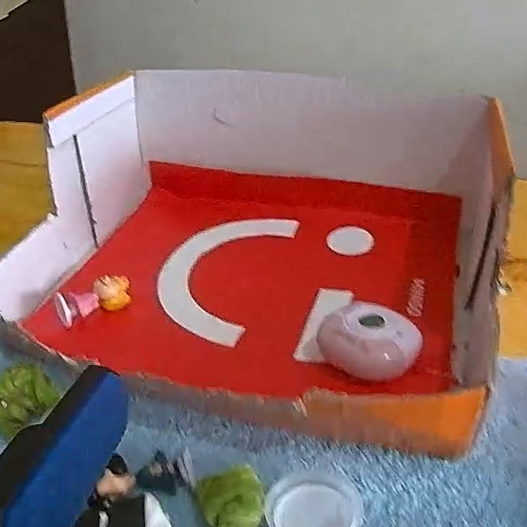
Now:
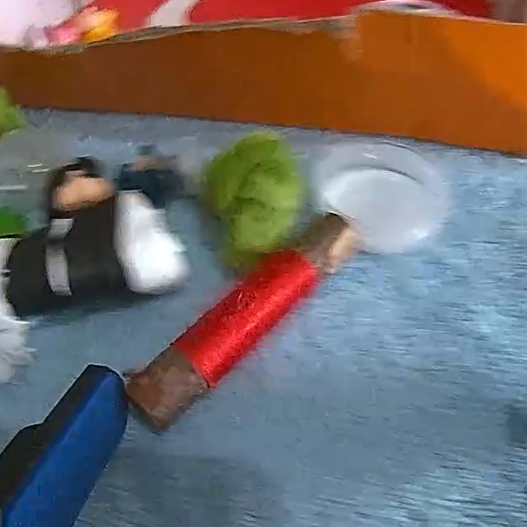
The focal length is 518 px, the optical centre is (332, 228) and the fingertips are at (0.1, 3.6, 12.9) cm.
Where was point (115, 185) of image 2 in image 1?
[138, 482]
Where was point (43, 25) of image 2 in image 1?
[67, 269]
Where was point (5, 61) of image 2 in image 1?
[40, 349]
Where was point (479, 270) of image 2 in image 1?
out of view
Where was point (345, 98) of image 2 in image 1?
[302, 425]
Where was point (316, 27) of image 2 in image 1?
[274, 404]
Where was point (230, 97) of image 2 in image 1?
[218, 410]
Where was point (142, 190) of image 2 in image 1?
[157, 488]
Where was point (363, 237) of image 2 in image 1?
out of view
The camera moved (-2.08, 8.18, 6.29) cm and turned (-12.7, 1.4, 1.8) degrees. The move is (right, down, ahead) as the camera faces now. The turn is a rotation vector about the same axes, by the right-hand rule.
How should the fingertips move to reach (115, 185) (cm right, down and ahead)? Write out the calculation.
Same point in image 1: (138, 482)
Lens distortion: too large to triangulate
Estimated depth ~ 15.4 cm
Right of the camera ~ -6.9 cm
Down from the camera ~ -1.4 cm
From the fingertips = (right, down, depth) - fingertips = (-6.9, -1.4, 15.4) - (0.1, 3.6, 12.9) = (-7.0, -5.0, 2.5) cm
If I closed now, would that point be between the fingertips? no
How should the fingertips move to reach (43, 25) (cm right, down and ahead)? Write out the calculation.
Same point in image 1: (67, 269)
Lens distortion: too large to triangulate
Estimated depth ~ 25.4 cm
Right of the camera ~ -17.1 cm
Down from the camera ~ -12.0 cm
From the fingertips = (right, down, depth) - fingertips = (-17.1, -12.0, 25.4) - (0.1, 3.6, 12.9) = (-17.2, -15.6, 12.5) cm
If I closed now, would that point be between the fingertips? no
